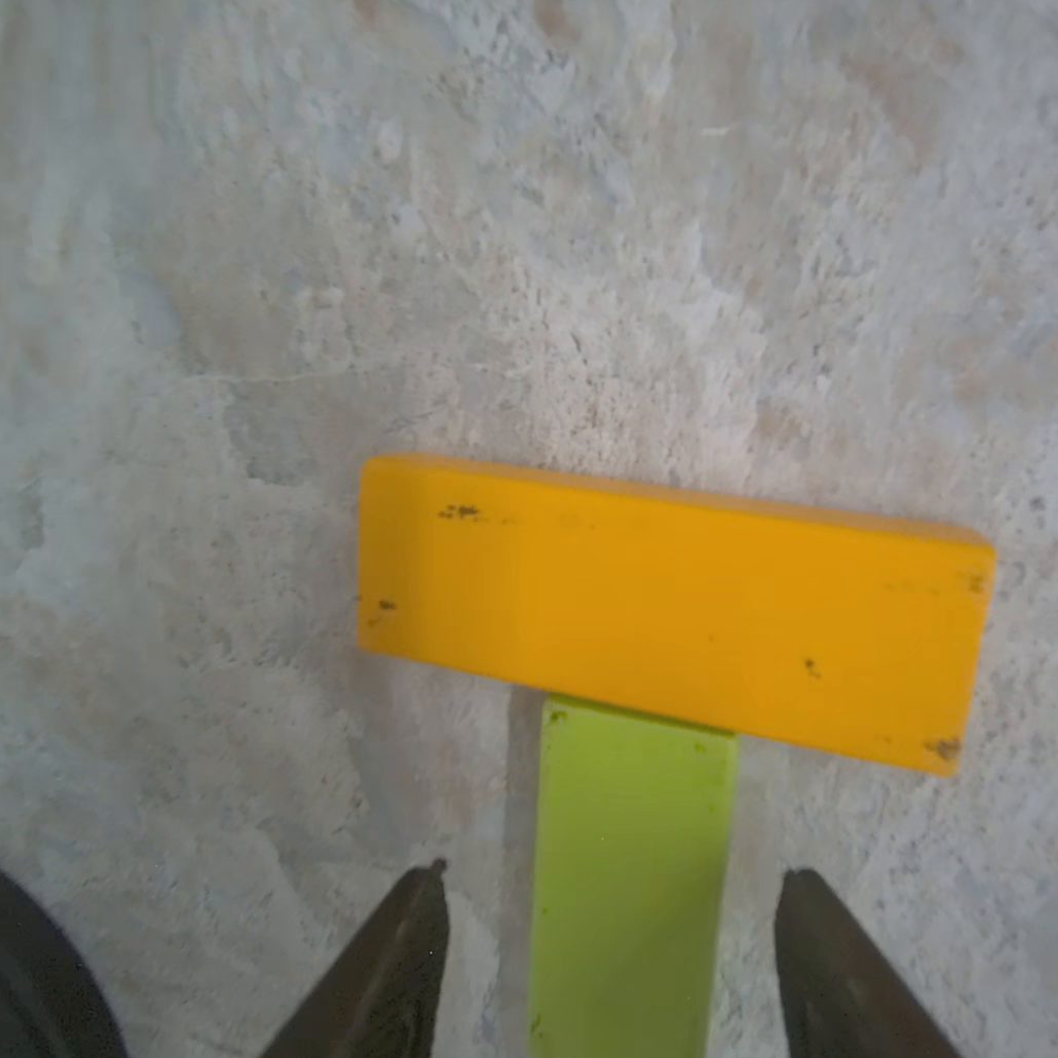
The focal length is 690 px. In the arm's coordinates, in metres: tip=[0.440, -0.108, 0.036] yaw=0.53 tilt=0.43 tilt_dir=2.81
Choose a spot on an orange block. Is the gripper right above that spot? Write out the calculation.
Orange block: pixel (777, 621)
Going straight down, the gripper lands at: (633, 850)
Error right in the image ≈ 0.019 m
Error up in the image ≈ 0.035 m
Image right, in the arm's axes = (cos(yaw), sin(yaw)) = (cos(0.53), sin(0.53)) = (0.863, 0.506)
Image up, in the arm's axes = (-sin(yaw), cos(yaw)) = (-0.506, 0.863)
Move = error right × image right + error up × image up = 0.019 × (0.863, 0.506) + 0.035 × (-0.506, 0.863) = (-0.001, 0.040) m
New position = tip + move = (0.440, -0.108) + (-0.001, 0.040) = (0.439, -0.068) m
Distance to move = √((-0.001)² + 0.040²) = 0.040 m
Lined up (within 0.02 m)? 0.040 ≥ 0.02, so no
